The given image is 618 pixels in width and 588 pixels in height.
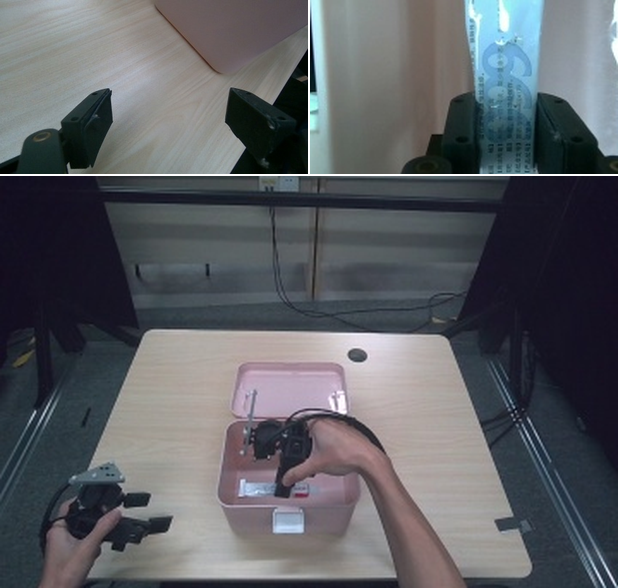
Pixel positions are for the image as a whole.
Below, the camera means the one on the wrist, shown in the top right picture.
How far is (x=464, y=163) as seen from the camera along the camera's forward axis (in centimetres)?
7.6

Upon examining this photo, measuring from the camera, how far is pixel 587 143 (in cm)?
7.3

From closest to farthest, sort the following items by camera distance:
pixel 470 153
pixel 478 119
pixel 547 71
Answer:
pixel 470 153, pixel 478 119, pixel 547 71

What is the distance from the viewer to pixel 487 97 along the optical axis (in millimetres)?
95

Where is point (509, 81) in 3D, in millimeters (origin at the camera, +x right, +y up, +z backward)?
(14, 2, -93)

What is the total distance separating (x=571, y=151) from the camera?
0.073 metres

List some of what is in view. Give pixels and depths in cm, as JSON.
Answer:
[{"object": "white tube", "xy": [505, 101], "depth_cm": 9.4}]

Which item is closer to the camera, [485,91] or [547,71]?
[485,91]

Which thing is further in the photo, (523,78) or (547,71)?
(547,71)

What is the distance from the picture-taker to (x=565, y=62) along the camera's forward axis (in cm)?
18.6

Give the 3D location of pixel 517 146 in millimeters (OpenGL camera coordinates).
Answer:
(17, -19, -97)

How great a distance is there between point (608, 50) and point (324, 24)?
0.154 meters

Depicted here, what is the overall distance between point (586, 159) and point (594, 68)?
122mm

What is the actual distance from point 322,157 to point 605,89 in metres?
0.158

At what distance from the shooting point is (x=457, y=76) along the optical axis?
0.193 m

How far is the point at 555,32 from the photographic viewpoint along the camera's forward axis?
0.186 meters

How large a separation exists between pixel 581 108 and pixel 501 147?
107 millimetres

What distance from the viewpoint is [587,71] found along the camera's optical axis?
7.18 inches
